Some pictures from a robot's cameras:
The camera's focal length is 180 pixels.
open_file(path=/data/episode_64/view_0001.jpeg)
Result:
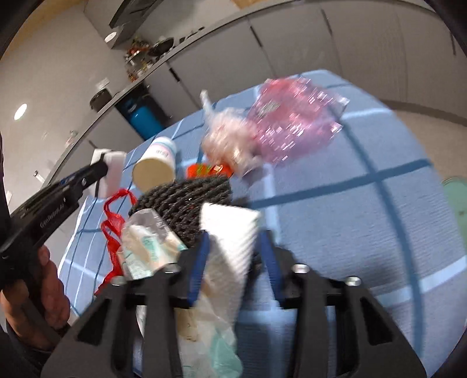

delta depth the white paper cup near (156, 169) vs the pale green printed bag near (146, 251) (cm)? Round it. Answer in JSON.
{"value_cm": 13}
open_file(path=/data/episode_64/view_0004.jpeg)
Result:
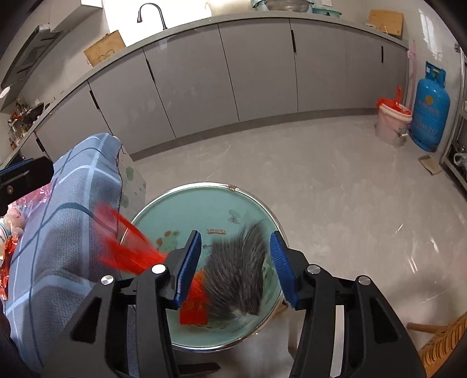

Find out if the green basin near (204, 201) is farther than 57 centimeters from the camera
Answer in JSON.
{"value": false}
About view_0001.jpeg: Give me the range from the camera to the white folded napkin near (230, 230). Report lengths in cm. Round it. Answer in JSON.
{"value_cm": 12}
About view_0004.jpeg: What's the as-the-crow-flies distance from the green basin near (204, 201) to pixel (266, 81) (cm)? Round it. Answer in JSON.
{"value_cm": 95}
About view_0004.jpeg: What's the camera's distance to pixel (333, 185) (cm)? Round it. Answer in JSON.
{"value_cm": 72}
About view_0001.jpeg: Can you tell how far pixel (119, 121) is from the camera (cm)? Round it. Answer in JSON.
{"value_cm": 134}
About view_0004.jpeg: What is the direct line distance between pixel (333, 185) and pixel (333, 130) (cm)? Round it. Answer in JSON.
{"value_cm": 51}
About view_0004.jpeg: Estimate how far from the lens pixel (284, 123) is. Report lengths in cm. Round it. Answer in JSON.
{"value_cm": 113}
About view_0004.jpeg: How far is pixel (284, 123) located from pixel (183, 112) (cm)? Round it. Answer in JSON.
{"value_cm": 66}
